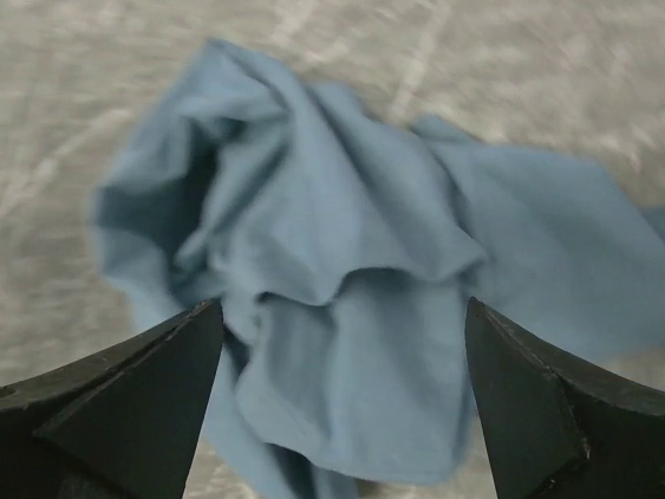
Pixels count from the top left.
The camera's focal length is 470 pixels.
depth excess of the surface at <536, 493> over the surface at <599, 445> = 2.3 cm
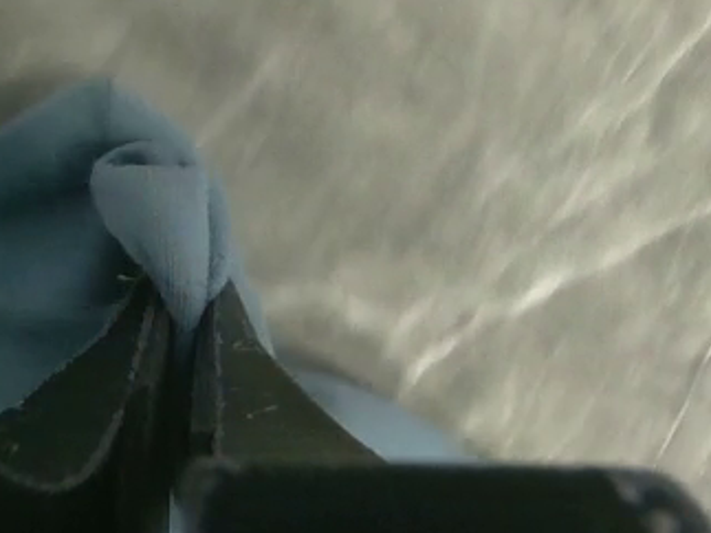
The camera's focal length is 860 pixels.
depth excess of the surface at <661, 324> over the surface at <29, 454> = 22.8 cm
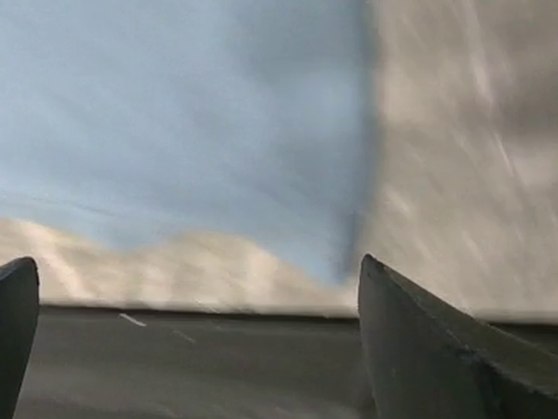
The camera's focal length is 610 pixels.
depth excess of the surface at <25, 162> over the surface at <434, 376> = 15.7 cm
